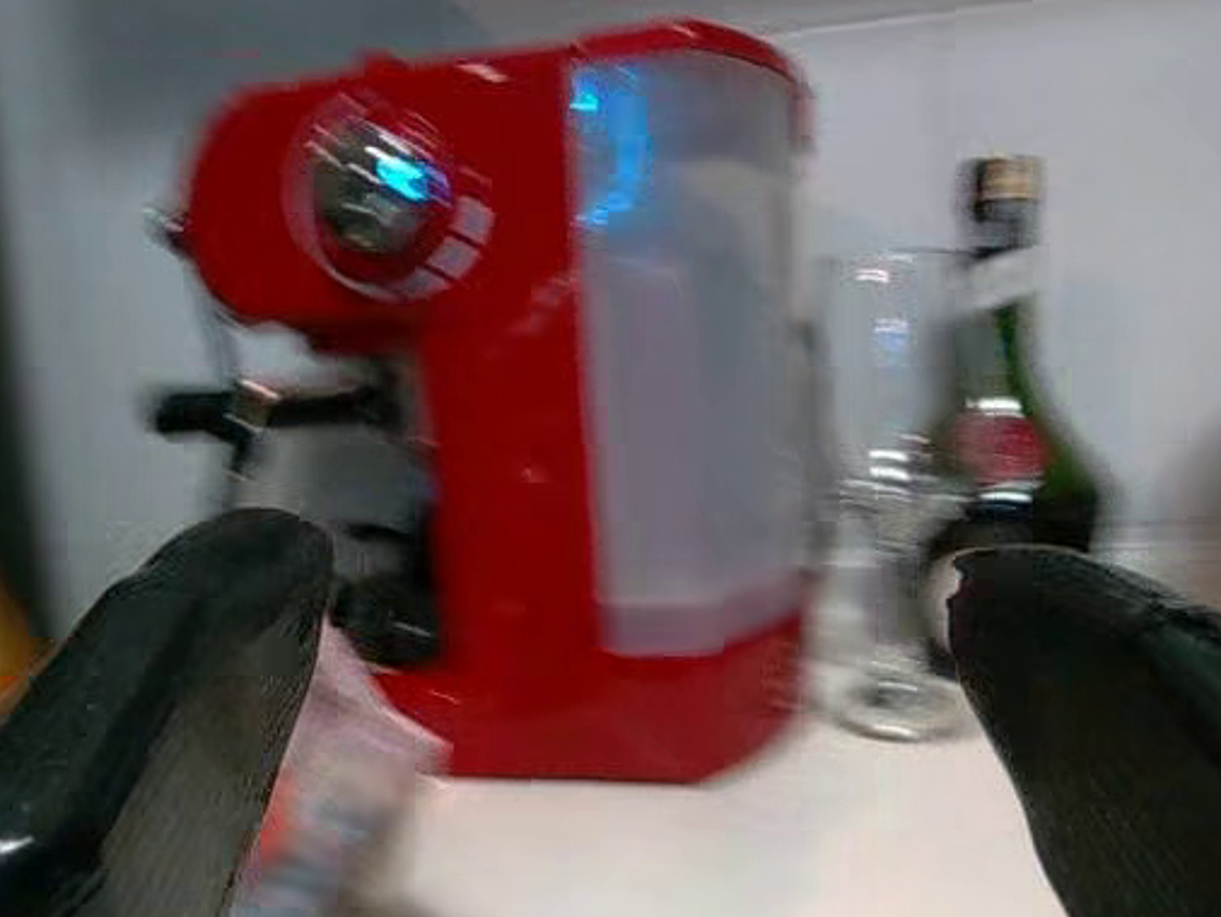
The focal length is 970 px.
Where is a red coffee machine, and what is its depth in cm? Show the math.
Location: (546, 230)
Edges: (490, 55), (494, 776)
Span in the image = √((494 - 490)² + (776 - 55)²) = 721 px
True span ≈ 27.6 cm
Distance = focal length · true span / span in the image = 970 · 27.6 / 721 = 37.1 cm
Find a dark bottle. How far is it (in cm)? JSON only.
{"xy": [1007, 452], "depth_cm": 42.5}
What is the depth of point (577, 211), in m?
0.351
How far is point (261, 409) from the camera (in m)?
0.445
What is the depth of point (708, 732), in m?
0.370
